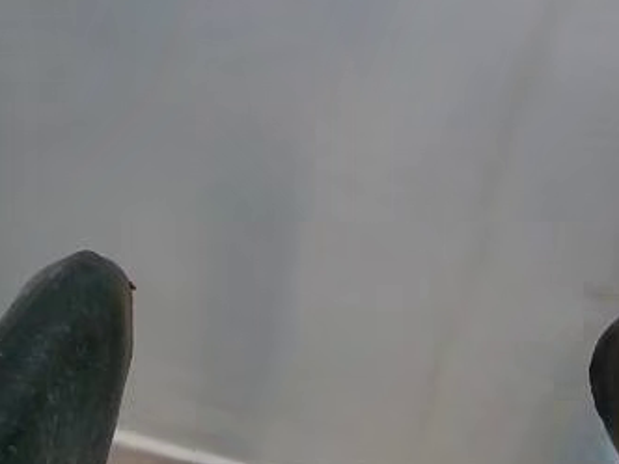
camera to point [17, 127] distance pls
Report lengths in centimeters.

80.3

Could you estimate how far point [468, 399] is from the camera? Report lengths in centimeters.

83.7

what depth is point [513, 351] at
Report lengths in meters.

0.804

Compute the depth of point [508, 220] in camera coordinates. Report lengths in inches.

29.8

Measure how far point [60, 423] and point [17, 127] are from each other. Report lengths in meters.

0.794

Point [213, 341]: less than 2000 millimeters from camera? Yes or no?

yes

